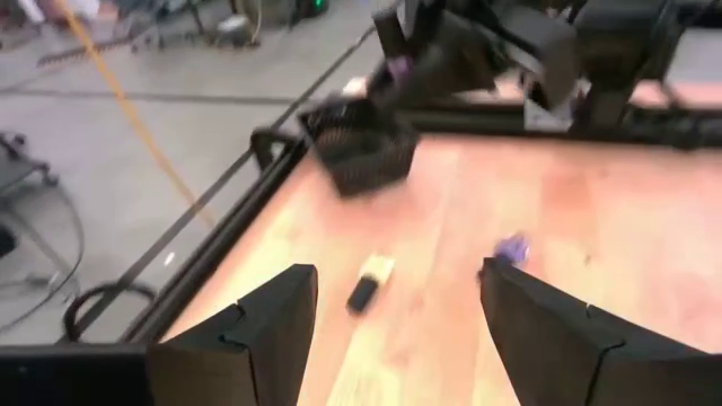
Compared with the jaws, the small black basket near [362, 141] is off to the left.
